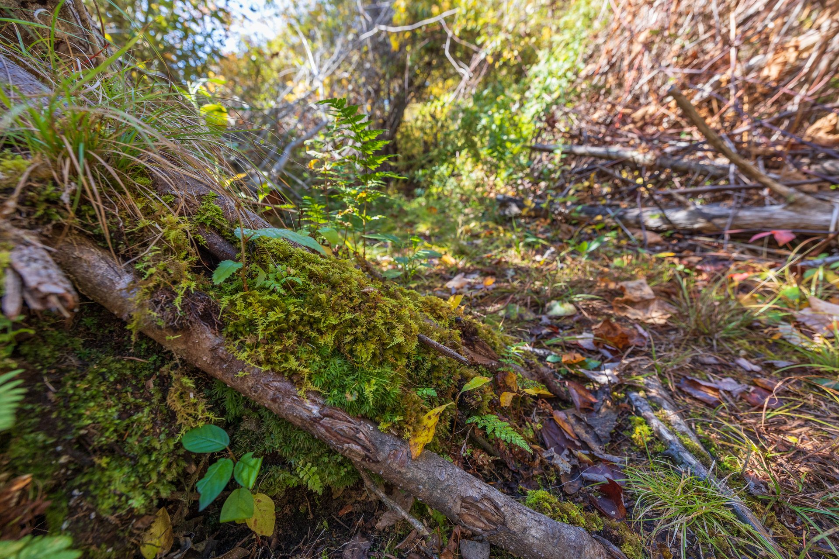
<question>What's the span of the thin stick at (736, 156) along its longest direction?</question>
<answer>I make the thin stick at (736, 156) about 0.71 metres.</answer>
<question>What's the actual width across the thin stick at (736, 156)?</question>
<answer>roughly 0.04 metres</answer>
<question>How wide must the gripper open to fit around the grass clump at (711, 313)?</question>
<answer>That'd be about 0.21 metres.</answer>
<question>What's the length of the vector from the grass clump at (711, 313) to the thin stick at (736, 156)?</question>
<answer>Around 0.84 metres, point to point.</answer>
